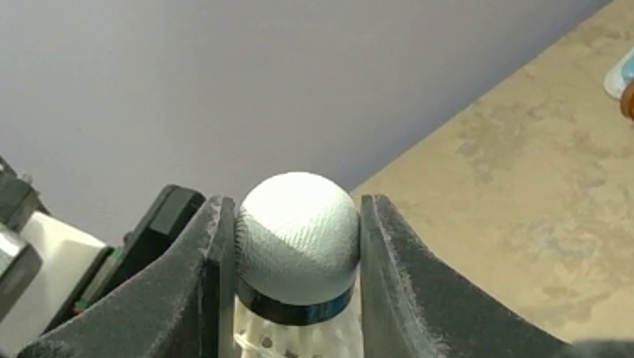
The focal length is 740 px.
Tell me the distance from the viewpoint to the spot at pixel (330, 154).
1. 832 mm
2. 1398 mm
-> 1
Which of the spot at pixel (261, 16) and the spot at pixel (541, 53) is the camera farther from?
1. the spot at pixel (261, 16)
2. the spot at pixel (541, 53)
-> 2
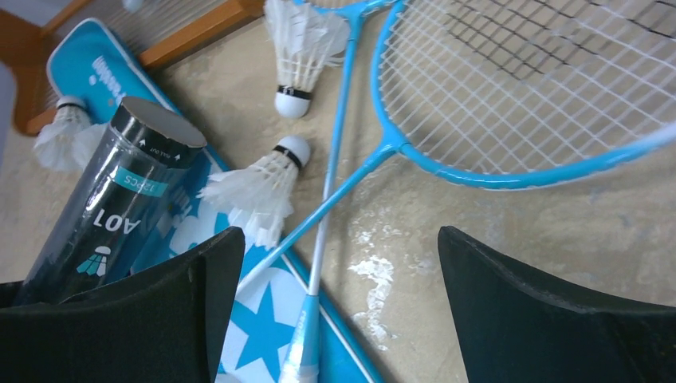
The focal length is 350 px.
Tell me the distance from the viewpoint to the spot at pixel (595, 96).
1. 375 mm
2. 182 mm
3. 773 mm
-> 2
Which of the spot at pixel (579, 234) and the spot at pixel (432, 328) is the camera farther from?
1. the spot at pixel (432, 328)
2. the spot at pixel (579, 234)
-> 1
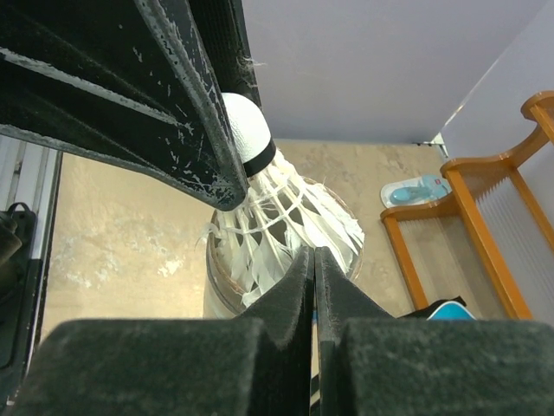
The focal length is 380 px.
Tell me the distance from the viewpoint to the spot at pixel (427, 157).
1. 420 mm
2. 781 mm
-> 2
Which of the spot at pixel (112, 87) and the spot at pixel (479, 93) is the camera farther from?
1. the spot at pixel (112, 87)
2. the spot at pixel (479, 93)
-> 2
